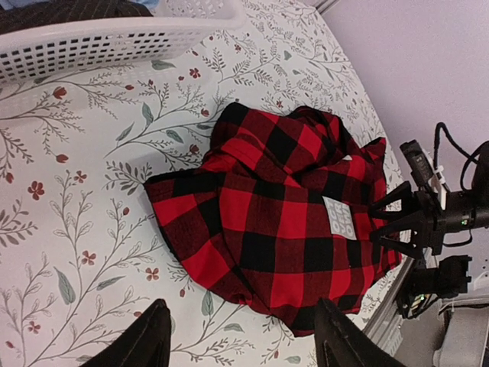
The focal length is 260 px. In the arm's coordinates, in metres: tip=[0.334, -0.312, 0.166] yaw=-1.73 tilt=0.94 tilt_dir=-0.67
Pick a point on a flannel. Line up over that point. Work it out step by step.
Flannel: at (269, 225)
Where the gripper would land: (148, 282)
Gap right in the picture ≈ 0.108 m
Gap up in the picture ≈ 0.061 m
Picture right, in the arm's axes = (cos(yaw), sin(yaw)) = (cos(-1.73), sin(-1.73)) = (-0.159, -0.987)
Picture up, in the arm's axes = (-sin(yaw), cos(yaw)) = (0.987, -0.159)
Move = gap right × picture right + gap up × picture up = 0.108 × (-0.159, -0.987) + 0.061 × (0.987, -0.159) = (0.043, -0.116) m
Goal = tip + move = (0.334, -0.312) + (0.043, -0.116) = (0.377, -0.428) m
Length of the move = √(0.043² + (-0.116)²) = 0.124 m
Lined up already (within 0.02 m)? 0.124 ≥ 0.02, so no
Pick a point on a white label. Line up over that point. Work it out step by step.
White label: at (338, 210)
Where the gripper would land: (148, 282)
Gap right in the picture ≈ 0.215 m
Gap up in the picture ≈ 0.086 m
Picture right, in the arm's axes = (cos(yaw), sin(yaw)) = (cos(-1.73), sin(-1.73)) = (-0.159, -0.987)
Picture up, in the arm's axes = (-sin(yaw), cos(yaw)) = (0.987, -0.159)
Move = gap right × picture right + gap up × picture up = 0.215 × (-0.159, -0.987) + 0.086 × (0.987, -0.159) = (0.051, -0.226) m
Goal = tip + move = (0.334, -0.312) + (0.051, -0.226) = (0.385, -0.538) m
Length of the move = √(0.051² + (-0.226)²) = 0.232 m
Lined up already (within 0.02 m)? 0.232 ≥ 0.02, so no
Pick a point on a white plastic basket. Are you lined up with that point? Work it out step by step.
White plastic basket: at (43, 51)
Where the gripper would land: (148, 282)
Gap right in the picture ≈ -0.136 m
Gap up in the picture ≈ 0.170 m
Picture right, in the arm's axes = (cos(yaw), sin(yaw)) = (cos(-1.73), sin(-1.73)) = (-0.159, -0.987)
Picture up, in the arm's axes = (-sin(yaw), cos(yaw)) = (0.987, -0.159)
Move = gap right × picture right + gap up × picture up = -0.136 × (-0.159, -0.987) + 0.170 × (0.987, -0.159) = (0.189, 0.107) m
Goal = tip + move = (0.334, -0.312) + (0.189, 0.107) = (0.523, -0.205) m
Length of the move = √(0.189² + 0.107²) = 0.217 m
Lined up (within 0.02 m)? 0.217 ≥ 0.02, so no
